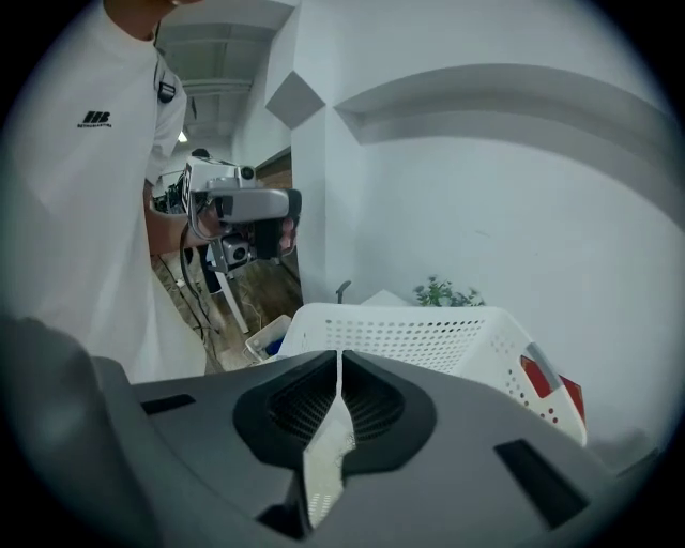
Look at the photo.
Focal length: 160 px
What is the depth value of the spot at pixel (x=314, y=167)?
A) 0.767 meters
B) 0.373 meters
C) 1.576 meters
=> A
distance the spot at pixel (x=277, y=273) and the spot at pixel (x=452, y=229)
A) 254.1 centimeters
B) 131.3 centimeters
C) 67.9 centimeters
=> A
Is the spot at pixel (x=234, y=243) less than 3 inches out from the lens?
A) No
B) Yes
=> A
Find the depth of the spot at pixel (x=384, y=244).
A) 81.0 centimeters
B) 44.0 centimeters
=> A
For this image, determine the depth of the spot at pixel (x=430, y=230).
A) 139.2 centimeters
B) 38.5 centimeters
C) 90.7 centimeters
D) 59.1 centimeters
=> D
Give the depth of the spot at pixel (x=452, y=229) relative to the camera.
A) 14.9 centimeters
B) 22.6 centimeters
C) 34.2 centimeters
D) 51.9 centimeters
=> D
